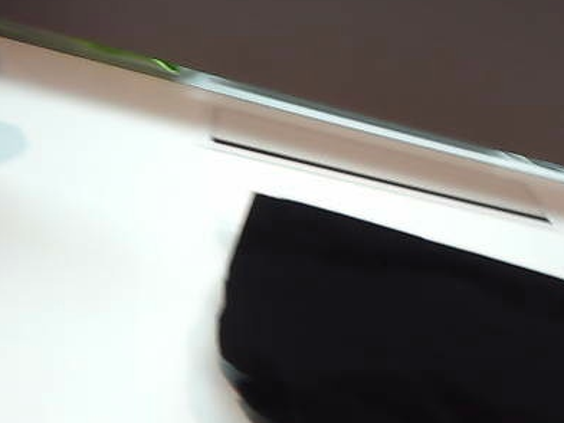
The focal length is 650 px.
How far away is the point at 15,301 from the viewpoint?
382 millimetres

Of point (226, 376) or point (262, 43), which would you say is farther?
point (262, 43)

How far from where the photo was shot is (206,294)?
43.0cm

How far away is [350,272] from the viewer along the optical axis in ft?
1.557

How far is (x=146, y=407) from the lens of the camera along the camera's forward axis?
33.4cm

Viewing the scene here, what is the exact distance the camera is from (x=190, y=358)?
373 mm

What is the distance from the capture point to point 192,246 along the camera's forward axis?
474 mm

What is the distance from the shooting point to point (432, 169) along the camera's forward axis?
73.3 cm

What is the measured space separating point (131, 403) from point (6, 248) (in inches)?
5.84

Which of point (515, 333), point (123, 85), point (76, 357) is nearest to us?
point (76, 357)

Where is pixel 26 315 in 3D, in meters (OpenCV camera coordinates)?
(-0.142, 0.059, 0.373)

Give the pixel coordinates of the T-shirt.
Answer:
(505,384)

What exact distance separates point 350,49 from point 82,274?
43.7cm

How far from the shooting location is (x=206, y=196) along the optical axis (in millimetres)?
545

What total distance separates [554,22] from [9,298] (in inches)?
24.26

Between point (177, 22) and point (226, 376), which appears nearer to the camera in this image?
point (226, 376)

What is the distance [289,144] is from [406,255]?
23.2cm

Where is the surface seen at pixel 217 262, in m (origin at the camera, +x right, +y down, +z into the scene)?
(-0.045, 0.036, 0.466)
